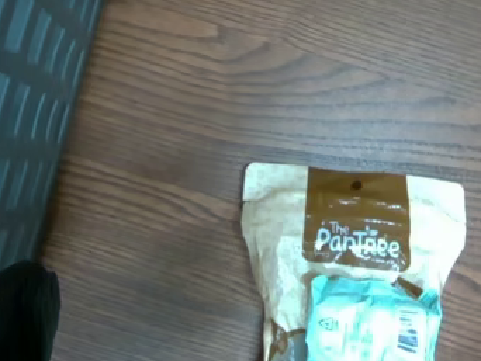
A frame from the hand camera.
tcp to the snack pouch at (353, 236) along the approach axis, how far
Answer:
16.4 cm
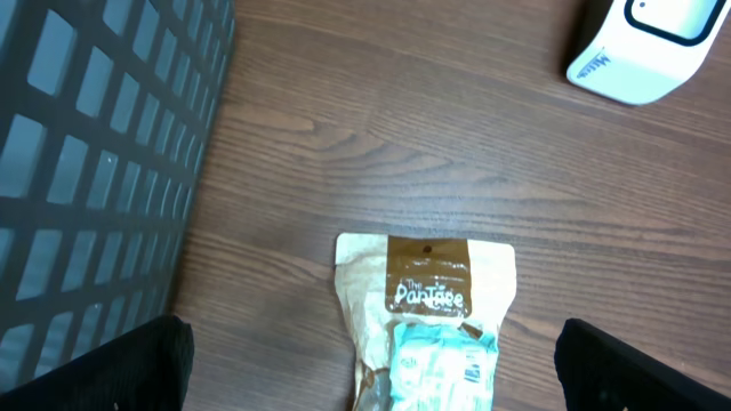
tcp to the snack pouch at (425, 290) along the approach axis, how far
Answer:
16.6 cm
